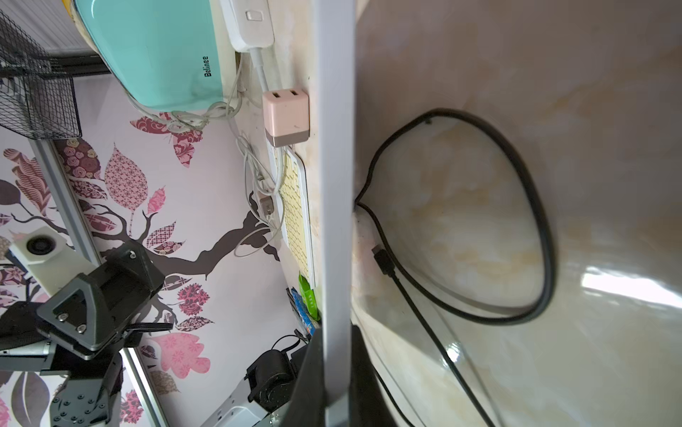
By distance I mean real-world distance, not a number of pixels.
From the spot at pixel column 383, row 174, how far is the spot at pixel column 93, row 118? A rough figure will do. -> About 84cm.
The spot at pixel column 120, row 37 to the spot at pixel column 179, row 357, how far? A rough figure will do. -> About 75cm.
Depth estimate for the spot at pixel column 510, row 162, please. A rough figure will do. -> About 9cm.
